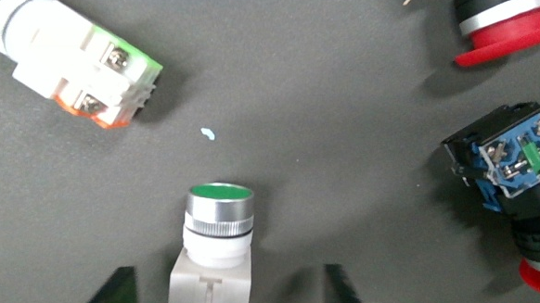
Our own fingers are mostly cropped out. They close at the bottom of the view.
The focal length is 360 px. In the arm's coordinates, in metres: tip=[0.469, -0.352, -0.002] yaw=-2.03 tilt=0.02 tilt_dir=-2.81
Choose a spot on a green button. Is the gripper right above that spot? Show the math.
Green button: pixel (212, 278)
Where the gripper would land: (231, 292)
Error right in the picture ≈ -0.005 m
Error up in the picture ≈ 0.020 m
Picture right, in the arm's axes = (cos(yaw), sin(yaw)) = (cos(-2.03), sin(-2.03)) = (-0.443, -0.896)
Picture up, in the arm's axes = (-sin(yaw), cos(yaw)) = (0.896, -0.443)
Move = error right × picture right + error up × picture up = -0.005 × (-0.443, -0.896) + 0.020 × (0.896, -0.443) = (0.020, -0.004) m
New position = tip + move = (0.469, -0.352) + (0.020, -0.004) = (0.489, -0.356) m
Distance to move = √(0.020² + (-0.004)²) = 0.02040 m
Lined up (within 0.02 m)? 0.02040 ≥ 0.02, so no
